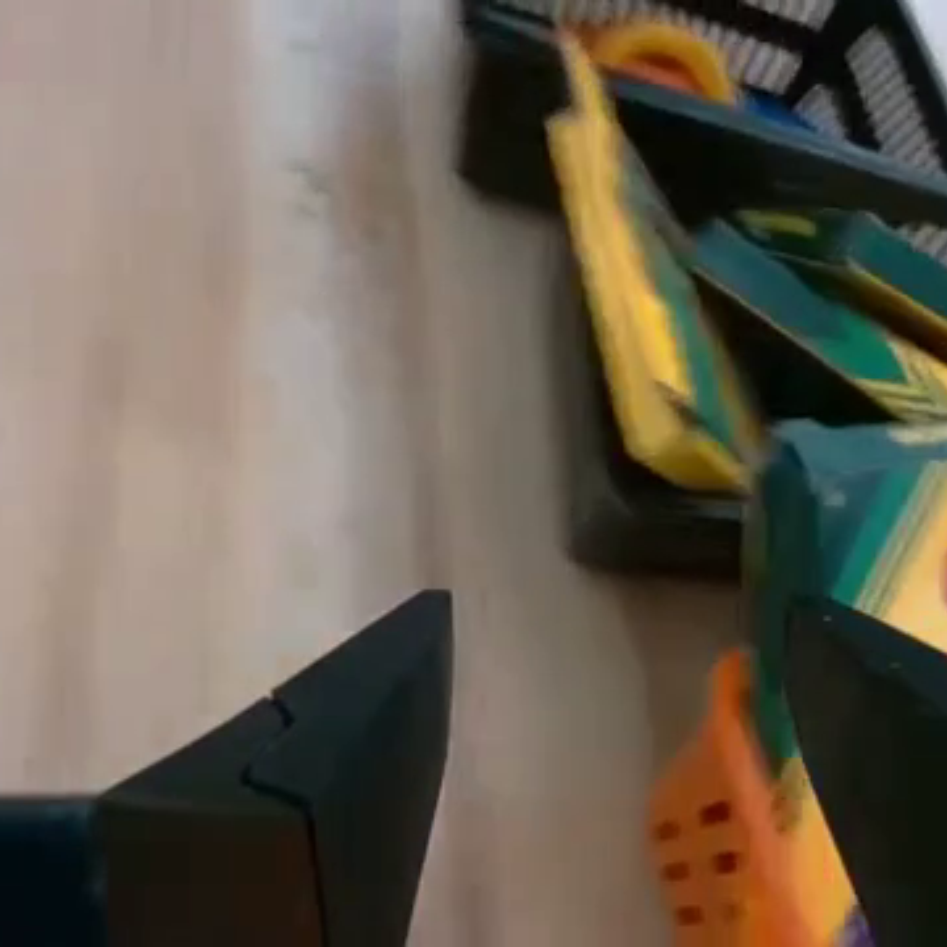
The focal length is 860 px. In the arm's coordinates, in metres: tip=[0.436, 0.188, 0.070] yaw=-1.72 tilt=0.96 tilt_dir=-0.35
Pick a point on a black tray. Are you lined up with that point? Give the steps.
Black tray: at (835, 56)
Where the gripper would land if it went straight down: (489, 765)
Offset right in the picture: about 0.111 m
Offset up in the picture: about 0.247 m
Picture right, in the arm's axes = (cos(yaw), sin(yaw)) = (cos(-1.72), sin(-1.72)) = (-0.149, -0.989)
Picture up, in the arm's axes = (-sin(yaw), cos(yaw)) = (0.989, -0.149)
Move = offset right * picture right + offset up * picture up = 0.111 * (-0.149, -0.989) + 0.247 * (0.989, -0.149) = (0.228, -0.147) m
Target = tip + move = (0.436, 0.188) + (0.228, -0.147) = (0.664, 0.041) m
Distance to move = sqrt(0.228^2 + (-0.147)^2) = 0.271 m
Lined up (within 0.02 m)? 0.271 >= 0.02, so no
